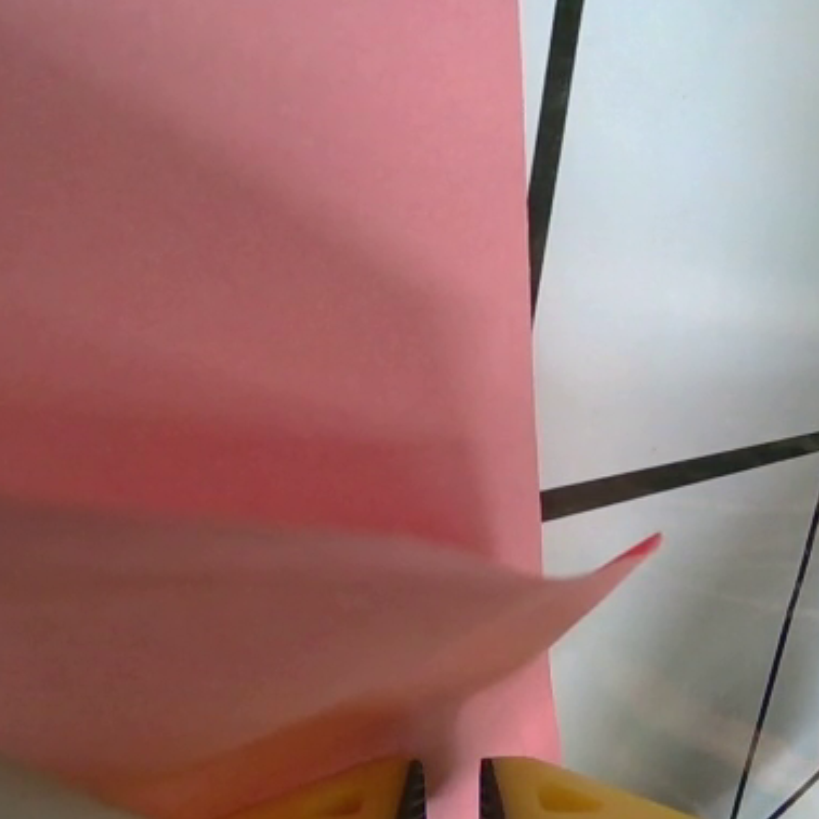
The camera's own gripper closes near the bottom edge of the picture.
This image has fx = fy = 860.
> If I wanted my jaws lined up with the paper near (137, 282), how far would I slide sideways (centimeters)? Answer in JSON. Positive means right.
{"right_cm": -2.1}
